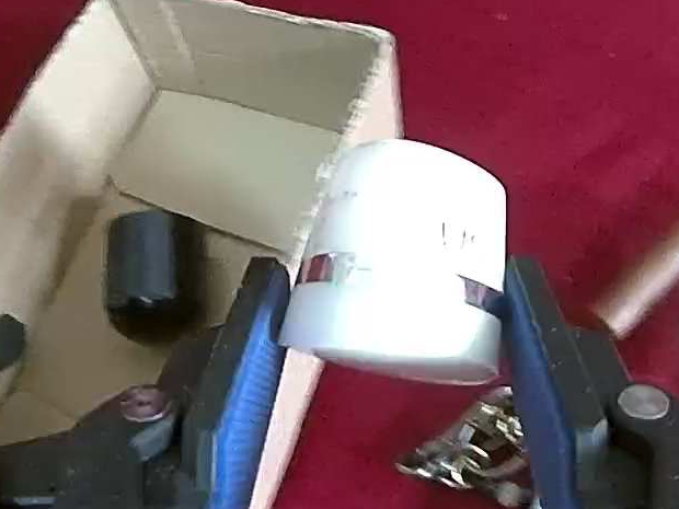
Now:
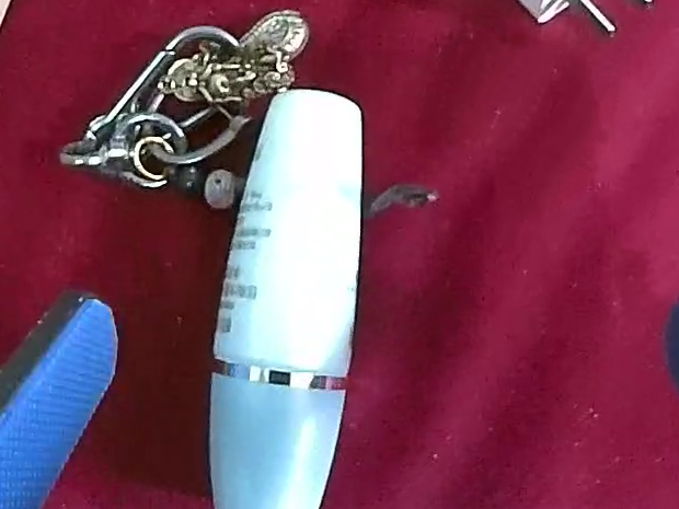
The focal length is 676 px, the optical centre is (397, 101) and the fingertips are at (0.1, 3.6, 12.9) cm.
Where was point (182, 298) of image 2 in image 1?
out of view
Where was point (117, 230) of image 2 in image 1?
out of view
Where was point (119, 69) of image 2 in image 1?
[435, 400]
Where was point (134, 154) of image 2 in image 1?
[451, 469]
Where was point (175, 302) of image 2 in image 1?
out of view
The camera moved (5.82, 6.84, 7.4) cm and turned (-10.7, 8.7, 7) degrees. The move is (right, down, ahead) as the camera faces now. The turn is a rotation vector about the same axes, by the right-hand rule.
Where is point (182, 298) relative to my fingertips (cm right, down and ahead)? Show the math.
Match in image 1: out of view, so can't triangulate
Depth ≈ 13.9 cm
Right of the camera ≈ -4.7 cm
Down from the camera ≈ 4.3 cm
From the fingertips = (right, down, depth) - fingertips = (-4.7, 4.3, 13.9) - (0.1, 3.6, 12.9) = (-4.8, 0.7, 1.0) cm
Is that point where the fingertips would close? maybe
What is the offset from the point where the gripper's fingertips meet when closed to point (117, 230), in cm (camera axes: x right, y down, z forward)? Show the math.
Match in image 1: out of view, so can't triangulate
Depth ≈ 14.4 cm
Right of the camera ≈ -6.4 cm
Down from the camera ≈ 3.0 cm
From the fingertips = (right, down, depth) - fingertips = (-6.4, 3.0, 14.4) - (0.1, 3.6, 12.9) = (-6.5, -0.6, 1.5) cm
Is that point where the fingertips would close? no
